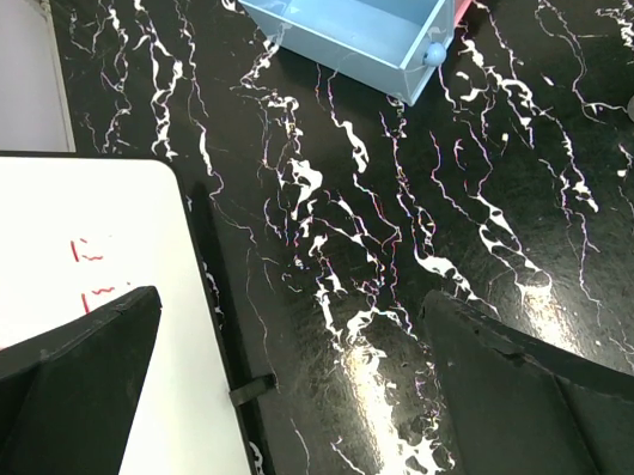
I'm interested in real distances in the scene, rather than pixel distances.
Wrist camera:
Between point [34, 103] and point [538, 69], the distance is 52 cm.
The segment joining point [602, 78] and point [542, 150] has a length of 8 cm.
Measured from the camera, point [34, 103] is 51 cm away.
